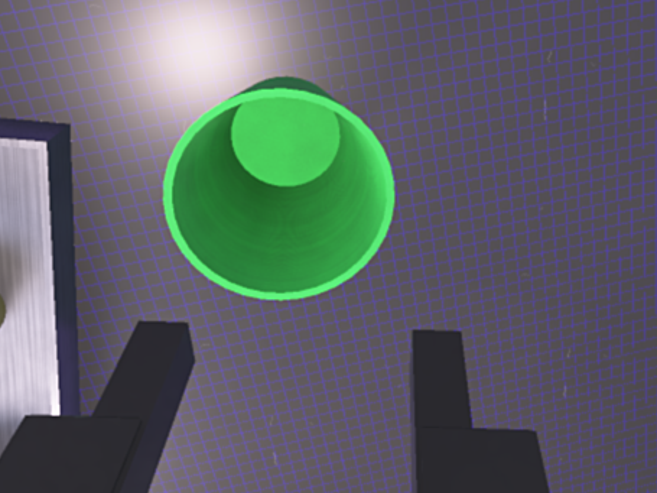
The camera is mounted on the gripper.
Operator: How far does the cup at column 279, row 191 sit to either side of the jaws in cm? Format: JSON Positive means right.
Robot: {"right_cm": -4.2}
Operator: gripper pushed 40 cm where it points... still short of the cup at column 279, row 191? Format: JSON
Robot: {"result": false}
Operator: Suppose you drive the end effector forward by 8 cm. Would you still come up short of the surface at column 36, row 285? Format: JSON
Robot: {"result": true}
